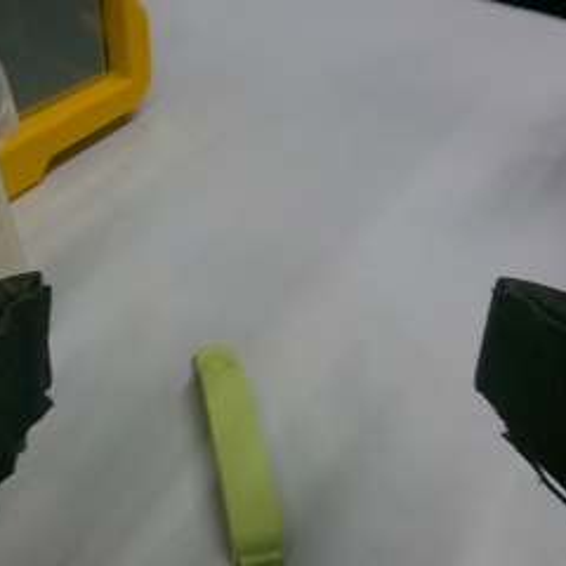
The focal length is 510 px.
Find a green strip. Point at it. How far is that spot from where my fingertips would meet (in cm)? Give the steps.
Where the fingertips would meet: at (260, 317), depth ≈ 11.4 cm
Green strip: at (253, 522), depth ≈ 13.0 cm
Forward = object depth - fingertip depth = 13.0 - 11.4 = 1.6 cm
Right of the fingertips ≈ 0.0 cm
Down from the fingertips ≈ 5.3 cm
Distance = √(forward² + right² + down²) = √(1.6² + 0.0² + 5.3²) = 5.5 cm
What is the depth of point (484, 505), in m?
0.144
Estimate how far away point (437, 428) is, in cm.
15.9
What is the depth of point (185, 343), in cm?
17.6
